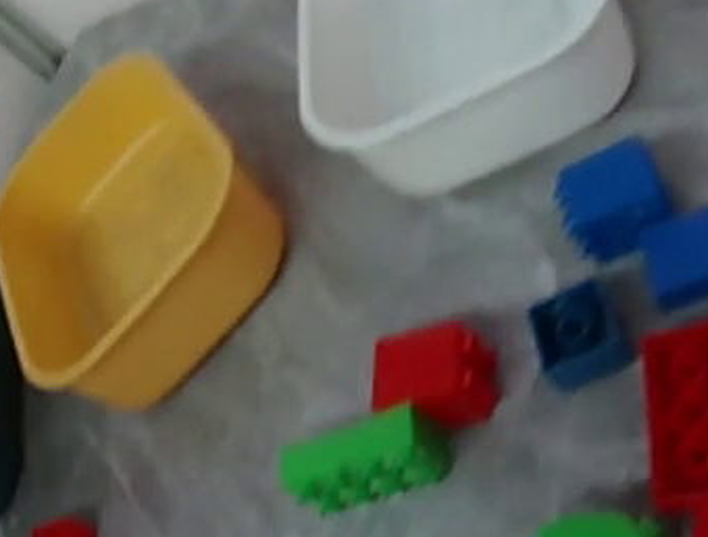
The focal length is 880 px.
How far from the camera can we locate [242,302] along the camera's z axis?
454mm

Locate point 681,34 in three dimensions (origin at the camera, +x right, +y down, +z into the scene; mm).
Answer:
(158, -116, 396)

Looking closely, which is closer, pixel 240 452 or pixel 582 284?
pixel 582 284

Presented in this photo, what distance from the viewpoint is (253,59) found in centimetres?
60.3

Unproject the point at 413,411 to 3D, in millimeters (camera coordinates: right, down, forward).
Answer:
(23, 55, 340)

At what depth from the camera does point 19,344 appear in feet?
1.524

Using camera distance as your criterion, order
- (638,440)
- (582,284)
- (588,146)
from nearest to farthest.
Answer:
(638,440) < (582,284) < (588,146)

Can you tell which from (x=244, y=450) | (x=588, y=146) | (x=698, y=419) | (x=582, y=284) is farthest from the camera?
(x=244, y=450)

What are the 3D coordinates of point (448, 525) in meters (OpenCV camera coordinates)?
(0.037, 0.101, 0.337)

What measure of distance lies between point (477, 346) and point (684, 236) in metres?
0.093

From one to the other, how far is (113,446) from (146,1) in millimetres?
467

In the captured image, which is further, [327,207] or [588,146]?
[327,207]

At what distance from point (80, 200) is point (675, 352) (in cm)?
45.4

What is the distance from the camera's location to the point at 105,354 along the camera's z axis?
419 mm

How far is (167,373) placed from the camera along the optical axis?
45.2 cm

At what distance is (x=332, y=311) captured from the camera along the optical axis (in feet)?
1.423

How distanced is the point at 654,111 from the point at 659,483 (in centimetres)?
18.3

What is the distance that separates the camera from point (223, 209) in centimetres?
42.3

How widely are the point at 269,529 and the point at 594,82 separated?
9.69 inches

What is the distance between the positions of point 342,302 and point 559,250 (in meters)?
0.113

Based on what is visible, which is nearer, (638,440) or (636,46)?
(638,440)

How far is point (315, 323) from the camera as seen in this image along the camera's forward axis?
43.6cm

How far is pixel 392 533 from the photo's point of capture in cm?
35.0
